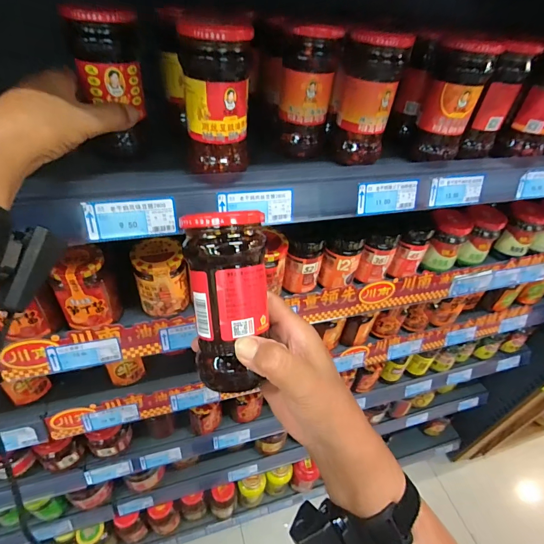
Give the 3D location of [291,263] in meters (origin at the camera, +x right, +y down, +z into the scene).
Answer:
(0.028, -0.012, 0.497)

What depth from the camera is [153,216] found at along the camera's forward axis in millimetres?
345

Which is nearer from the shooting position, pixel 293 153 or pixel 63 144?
pixel 63 144

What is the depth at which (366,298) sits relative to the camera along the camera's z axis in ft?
1.833

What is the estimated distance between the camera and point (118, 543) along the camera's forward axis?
991 mm

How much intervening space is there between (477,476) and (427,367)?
0.918 m

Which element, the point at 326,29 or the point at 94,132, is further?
the point at 326,29

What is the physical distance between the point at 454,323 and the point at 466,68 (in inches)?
20.34

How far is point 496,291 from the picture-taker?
2.504 feet

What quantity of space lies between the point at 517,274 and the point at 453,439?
97.9 cm

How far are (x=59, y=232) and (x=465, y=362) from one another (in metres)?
1.013

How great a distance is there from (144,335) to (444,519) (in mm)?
1478

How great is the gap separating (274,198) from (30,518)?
0.938 m

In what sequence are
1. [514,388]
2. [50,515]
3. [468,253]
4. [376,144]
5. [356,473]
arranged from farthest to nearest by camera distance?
[514,388] → [50,515] → [468,253] → [376,144] → [356,473]

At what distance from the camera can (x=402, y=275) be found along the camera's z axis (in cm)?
56.5

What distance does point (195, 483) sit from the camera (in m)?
0.962

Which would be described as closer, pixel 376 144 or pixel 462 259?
pixel 376 144

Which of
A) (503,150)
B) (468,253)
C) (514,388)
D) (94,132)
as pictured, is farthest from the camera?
(514,388)

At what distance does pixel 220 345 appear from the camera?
25.7cm

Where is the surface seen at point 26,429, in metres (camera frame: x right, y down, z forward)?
(-0.381, 0.244, 0.532)

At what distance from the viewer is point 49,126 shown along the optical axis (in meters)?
0.262

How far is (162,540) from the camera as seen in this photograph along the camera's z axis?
1.026 m

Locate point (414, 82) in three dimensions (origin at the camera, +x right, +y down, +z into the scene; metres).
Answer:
(0.187, -0.250, 0.452)
